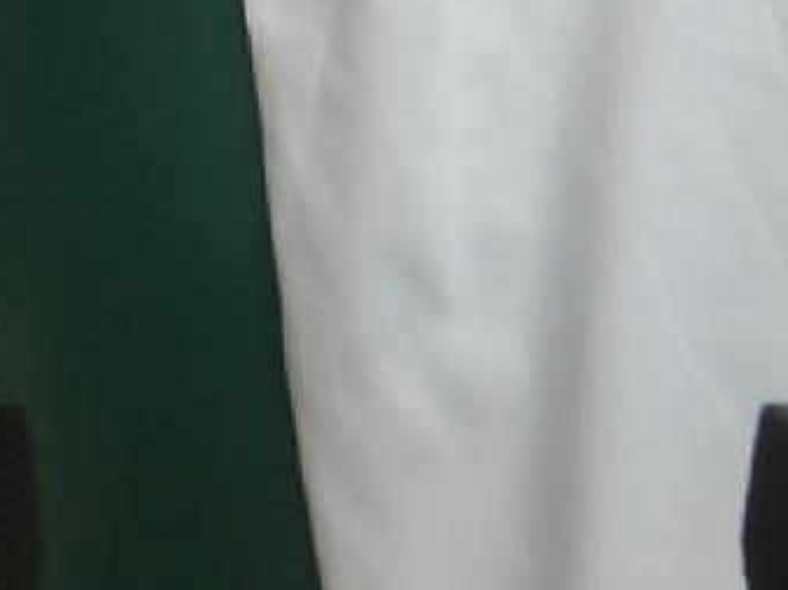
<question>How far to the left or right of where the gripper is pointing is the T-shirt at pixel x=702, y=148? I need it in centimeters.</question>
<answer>Right: 6 centimeters</answer>
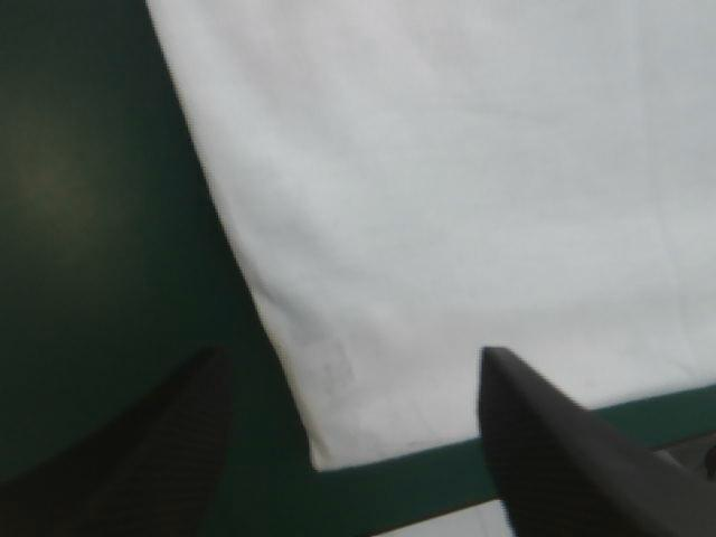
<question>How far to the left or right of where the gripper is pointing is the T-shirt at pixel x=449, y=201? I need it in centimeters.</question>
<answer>Right: 3 centimeters</answer>
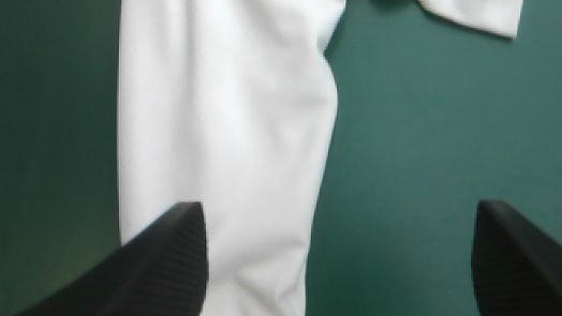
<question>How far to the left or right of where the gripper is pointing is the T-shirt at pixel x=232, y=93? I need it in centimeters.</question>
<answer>Left: 6 centimeters</answer>
